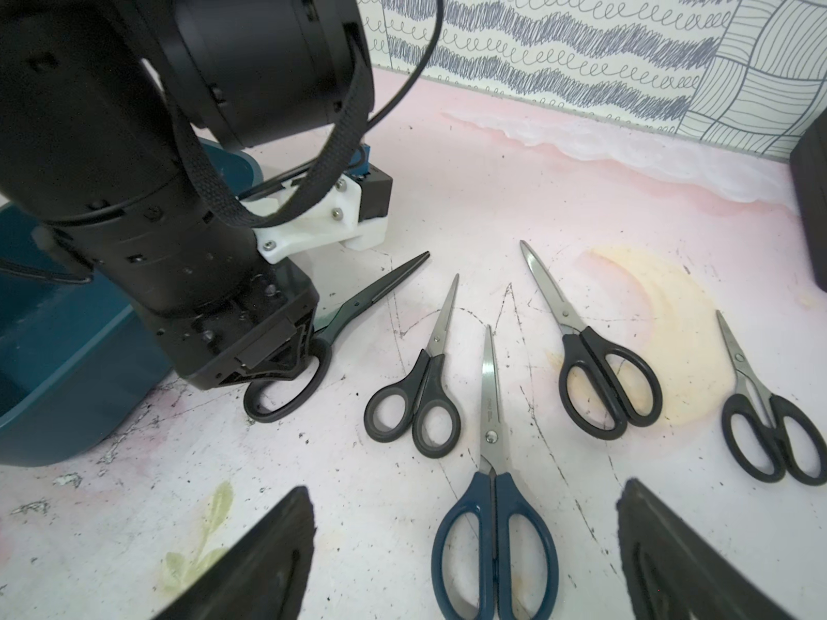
Measured from the fingertips, the blue-handled scissors at pixel (492, 498) is 12.7 centimetres away.
